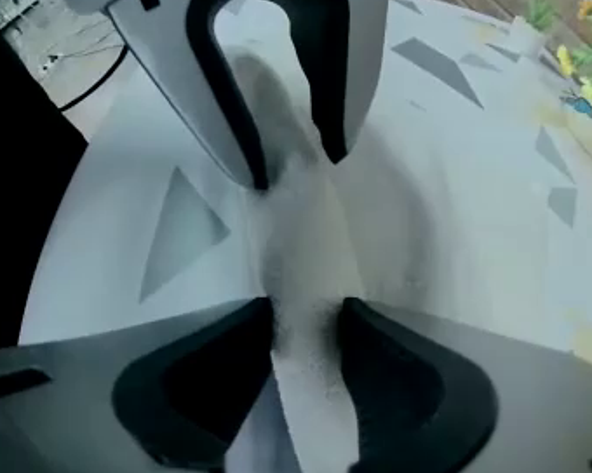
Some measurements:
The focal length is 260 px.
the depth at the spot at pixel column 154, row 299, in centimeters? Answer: 12.7 cm.
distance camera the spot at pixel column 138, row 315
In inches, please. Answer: 4.9 in.
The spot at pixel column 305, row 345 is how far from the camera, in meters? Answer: 0.117 m.
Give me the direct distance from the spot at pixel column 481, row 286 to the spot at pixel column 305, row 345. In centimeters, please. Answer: 10.8 cm.
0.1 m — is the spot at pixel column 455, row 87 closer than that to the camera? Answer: Nope.
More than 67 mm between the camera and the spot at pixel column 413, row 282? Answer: Yep.
